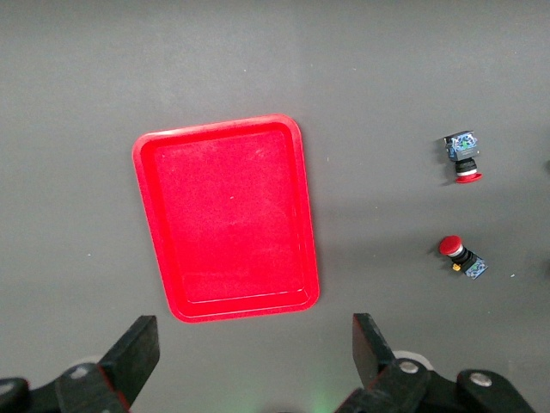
<question>How far does the point at (518, 239) lie from the point of view of this shot?</question>
<answer>About 22.6 in from the camera.</answer>
<question>Camera distance of the point at (416, 114)?</question>
<answer>Roughly 20.7 in from the viewpoint.</answer>
<question>Depth of the point at (255, 61) from the viewer?</question>
<answer>It's roughly 20.0 in from the lens.</answer>
